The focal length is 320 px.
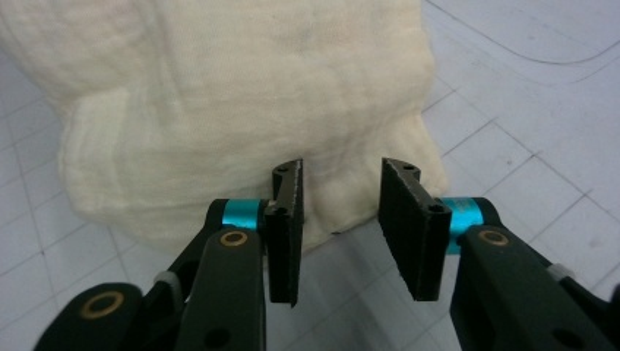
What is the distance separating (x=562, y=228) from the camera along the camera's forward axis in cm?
10.3

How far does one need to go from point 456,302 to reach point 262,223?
47mm

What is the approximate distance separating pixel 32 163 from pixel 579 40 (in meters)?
0.244

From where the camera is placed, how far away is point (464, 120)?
0.125 m

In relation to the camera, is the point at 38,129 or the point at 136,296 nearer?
the point at 136,296

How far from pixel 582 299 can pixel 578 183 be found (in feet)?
0.233

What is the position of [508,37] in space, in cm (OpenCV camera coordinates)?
(9.0, -6.2, 14.3)

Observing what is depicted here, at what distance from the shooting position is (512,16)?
148 millimetres

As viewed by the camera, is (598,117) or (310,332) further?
(598,117)

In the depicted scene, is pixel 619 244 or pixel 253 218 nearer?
pixel 253 218

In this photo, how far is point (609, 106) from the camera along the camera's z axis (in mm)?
122

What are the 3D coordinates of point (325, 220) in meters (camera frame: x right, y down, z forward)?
(0.005, 0.014, 0.096)

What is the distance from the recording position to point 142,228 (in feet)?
0.318

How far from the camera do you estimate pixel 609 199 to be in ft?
0.348

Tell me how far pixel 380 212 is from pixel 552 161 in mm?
70

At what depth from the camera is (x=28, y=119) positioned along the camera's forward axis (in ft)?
0.487

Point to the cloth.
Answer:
[242,94]

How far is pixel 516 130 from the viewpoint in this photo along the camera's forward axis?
12.1 centimetres
